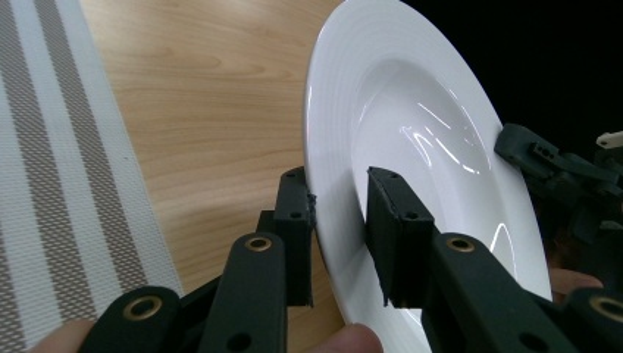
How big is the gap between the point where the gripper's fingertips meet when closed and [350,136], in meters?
0.022

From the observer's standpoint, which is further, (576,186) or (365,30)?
(576,186)

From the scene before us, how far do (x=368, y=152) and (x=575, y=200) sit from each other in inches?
7.02

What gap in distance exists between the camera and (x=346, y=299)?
0.284ft

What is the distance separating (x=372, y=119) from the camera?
0.170 metres

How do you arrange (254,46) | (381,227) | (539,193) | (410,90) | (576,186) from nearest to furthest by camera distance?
(381,227), (410,90), (576,186), (539,193), (254,46)

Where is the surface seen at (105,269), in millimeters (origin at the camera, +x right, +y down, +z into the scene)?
(-93, 43, 143)

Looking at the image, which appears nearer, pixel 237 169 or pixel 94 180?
pixel 94 180

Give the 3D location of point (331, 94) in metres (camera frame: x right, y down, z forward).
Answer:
(0.007, -0.028, 0.108)

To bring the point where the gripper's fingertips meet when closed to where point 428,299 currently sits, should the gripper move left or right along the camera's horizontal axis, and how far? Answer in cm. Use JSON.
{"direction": "right", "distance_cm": 1.7}

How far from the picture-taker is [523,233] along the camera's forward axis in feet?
0.694

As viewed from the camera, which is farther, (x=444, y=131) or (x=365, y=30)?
(x=444, y=131)

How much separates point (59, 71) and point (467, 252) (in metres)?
0.220

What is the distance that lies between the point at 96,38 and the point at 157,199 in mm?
120

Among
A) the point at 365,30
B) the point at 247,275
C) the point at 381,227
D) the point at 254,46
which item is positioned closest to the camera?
the point at 247,275

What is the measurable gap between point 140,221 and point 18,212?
1.87 inches

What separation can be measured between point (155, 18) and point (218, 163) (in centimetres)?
13.8

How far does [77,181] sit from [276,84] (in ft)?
0.662

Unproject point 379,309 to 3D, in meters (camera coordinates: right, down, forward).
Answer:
(0.021, 0.040, 0.095)

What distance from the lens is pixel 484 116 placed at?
21.8 centimetres

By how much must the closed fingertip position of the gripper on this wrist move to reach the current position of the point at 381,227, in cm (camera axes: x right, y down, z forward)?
(0.9, 0.7, -2.5)

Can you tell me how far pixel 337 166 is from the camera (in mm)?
100

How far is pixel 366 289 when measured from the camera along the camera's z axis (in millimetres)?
94

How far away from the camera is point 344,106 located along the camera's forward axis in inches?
4.60

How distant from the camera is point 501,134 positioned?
221mm

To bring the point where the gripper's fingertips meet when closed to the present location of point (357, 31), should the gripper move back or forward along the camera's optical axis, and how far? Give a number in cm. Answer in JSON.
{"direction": "forward", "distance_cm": 3.0}

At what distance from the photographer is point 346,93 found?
12.1 cm
